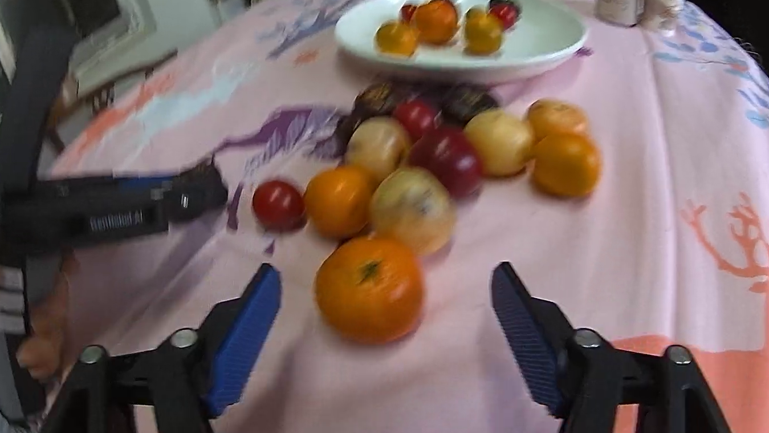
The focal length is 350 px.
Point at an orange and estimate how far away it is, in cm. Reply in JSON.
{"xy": [369, 288], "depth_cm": 12.3}
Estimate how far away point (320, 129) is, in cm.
26.4
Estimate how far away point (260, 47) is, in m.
0.429
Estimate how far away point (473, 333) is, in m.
0.136
